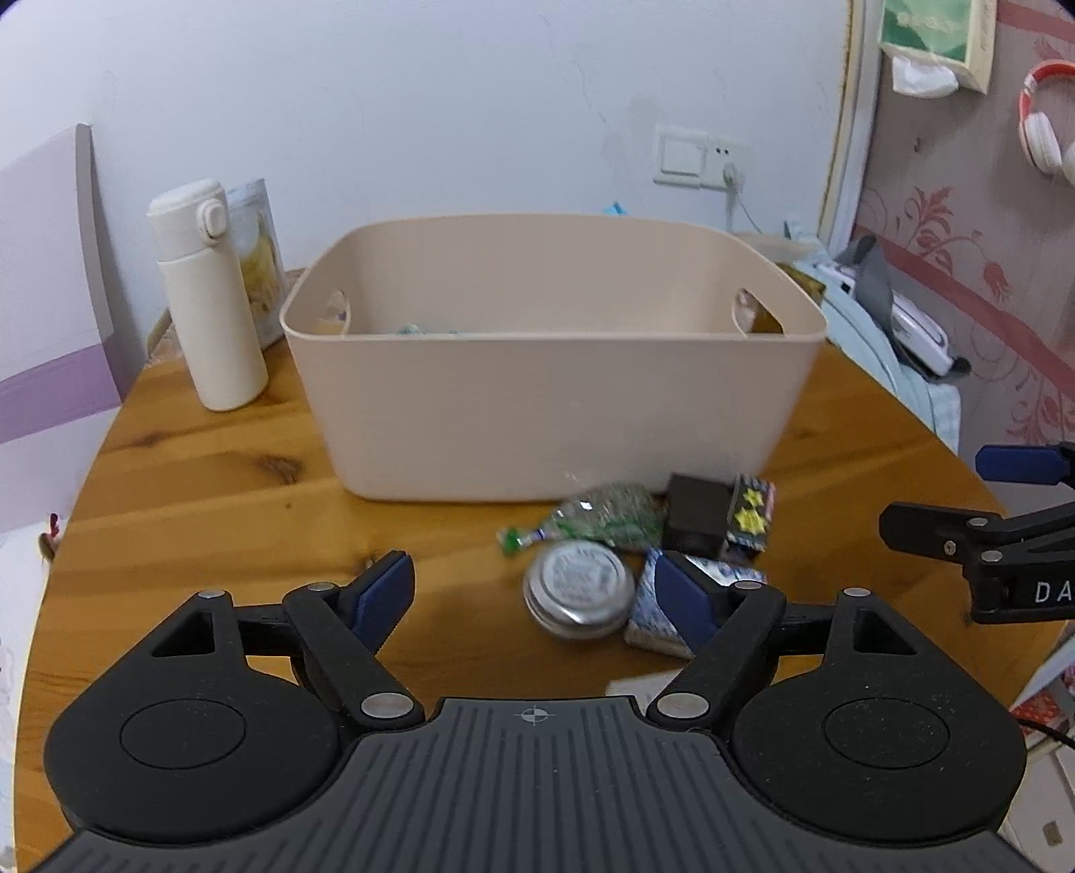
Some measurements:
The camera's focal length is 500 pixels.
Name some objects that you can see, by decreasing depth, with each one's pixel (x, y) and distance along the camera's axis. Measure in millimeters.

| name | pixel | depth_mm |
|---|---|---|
| white power outlet | [687, 158] | 641 |
| white thermos bottle | [199, 264] | 271 |
| green plastic bottle | [626, 516] | 237 |
| beige plastic bin | [514, 357] | 205 |

